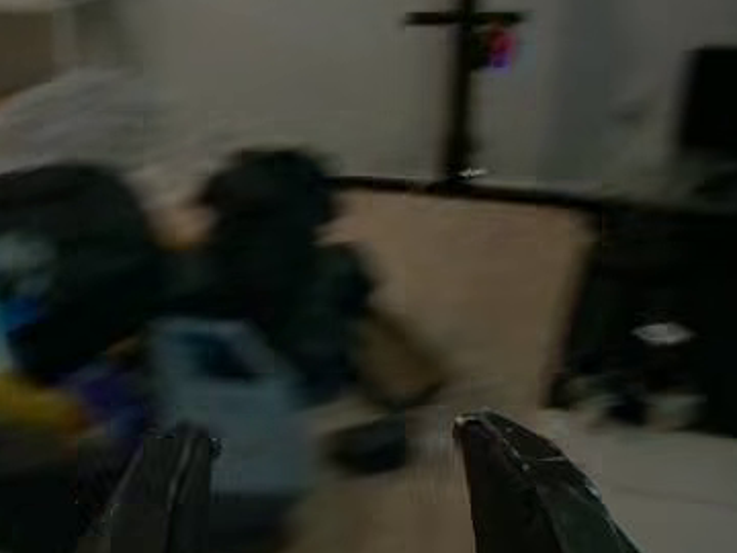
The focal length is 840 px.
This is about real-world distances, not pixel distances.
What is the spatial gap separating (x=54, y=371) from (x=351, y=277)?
0.465 ft

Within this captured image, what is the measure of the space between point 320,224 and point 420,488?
114 millimetres

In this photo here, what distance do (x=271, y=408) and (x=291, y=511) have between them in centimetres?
3.3

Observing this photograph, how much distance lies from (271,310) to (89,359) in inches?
3.16

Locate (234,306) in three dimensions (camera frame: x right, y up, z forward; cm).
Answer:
(-5.0, -1.1, 31.0)

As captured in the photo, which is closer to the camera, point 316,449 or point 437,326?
point 316,449

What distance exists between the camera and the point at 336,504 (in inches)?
10.49

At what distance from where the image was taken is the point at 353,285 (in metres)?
0.351

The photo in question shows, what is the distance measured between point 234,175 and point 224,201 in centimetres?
1.3

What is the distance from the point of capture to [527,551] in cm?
8.4

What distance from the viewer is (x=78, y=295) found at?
24.3 centimetres

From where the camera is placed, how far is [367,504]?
26.7 centimetres

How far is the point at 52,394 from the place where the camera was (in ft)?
0.749

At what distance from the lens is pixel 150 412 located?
24.8 centimetres

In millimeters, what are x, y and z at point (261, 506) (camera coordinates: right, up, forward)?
(-32, -68, 244)

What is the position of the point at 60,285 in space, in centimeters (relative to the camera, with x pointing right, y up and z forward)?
(-9.0, -0.2, 24.0)

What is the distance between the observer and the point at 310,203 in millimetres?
332

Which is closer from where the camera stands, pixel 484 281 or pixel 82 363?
pixel 82 363

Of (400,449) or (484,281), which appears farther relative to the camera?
(484,281)

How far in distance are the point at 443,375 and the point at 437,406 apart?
0.023 m

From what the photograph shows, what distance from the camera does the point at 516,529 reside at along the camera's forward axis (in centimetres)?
8.7
